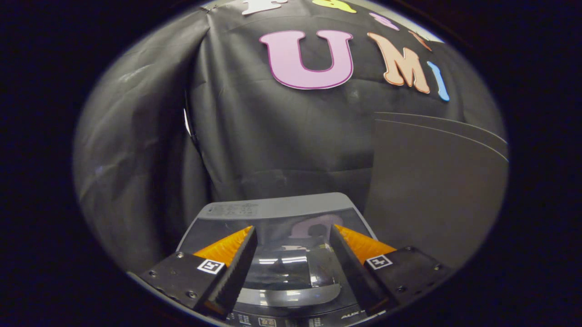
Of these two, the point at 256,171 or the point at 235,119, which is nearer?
the point at 235,119

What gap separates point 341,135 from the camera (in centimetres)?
37.0

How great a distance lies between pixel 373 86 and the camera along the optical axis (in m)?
0.307

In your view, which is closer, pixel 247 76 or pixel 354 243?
pixel 354 243

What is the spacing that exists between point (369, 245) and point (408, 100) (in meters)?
0.495

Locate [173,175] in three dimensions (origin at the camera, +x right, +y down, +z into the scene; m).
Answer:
(-0.287, 0.015, 0.265)

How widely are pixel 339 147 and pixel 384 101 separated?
0.704ft

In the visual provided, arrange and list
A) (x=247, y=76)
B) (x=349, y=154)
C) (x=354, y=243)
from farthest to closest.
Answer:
(x=349, y=154)
(x=247, y=76)
(x=354, y=243)

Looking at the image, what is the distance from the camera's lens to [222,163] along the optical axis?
14.31 inches

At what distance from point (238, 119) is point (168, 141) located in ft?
0.621

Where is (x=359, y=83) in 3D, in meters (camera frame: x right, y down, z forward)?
(0.174, -0.265, 0.307)

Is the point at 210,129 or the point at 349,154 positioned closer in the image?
the point at 210,129

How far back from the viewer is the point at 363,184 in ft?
1.383

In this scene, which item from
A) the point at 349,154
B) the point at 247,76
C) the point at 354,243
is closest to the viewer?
the point at 354,243

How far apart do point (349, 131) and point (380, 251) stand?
35.1cm

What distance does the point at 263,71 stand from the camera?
295mm

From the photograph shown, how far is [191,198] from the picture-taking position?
12.76 inches

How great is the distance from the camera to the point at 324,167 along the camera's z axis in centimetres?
40.2

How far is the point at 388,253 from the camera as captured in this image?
0.069 m

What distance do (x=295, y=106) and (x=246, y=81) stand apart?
0.492 feet

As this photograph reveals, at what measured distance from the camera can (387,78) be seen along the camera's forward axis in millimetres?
290

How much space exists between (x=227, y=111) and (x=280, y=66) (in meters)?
0.191

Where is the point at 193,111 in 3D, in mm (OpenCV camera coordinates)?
(-260, -172, 291)
